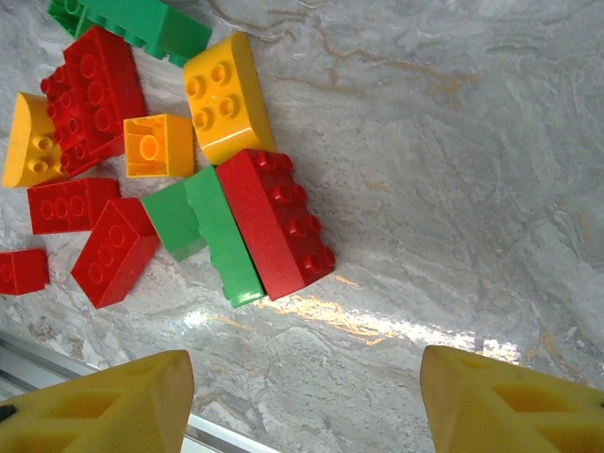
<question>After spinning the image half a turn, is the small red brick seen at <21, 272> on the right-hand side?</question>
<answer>yes</answer>
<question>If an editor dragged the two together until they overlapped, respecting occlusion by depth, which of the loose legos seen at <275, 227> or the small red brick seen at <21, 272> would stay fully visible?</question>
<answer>the loose legos</answer>
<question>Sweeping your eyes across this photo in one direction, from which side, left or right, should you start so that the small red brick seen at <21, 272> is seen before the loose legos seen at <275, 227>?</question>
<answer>left</answer>
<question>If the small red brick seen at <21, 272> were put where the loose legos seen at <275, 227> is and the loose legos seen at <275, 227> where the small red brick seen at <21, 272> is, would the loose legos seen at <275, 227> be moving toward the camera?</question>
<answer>no</answer>
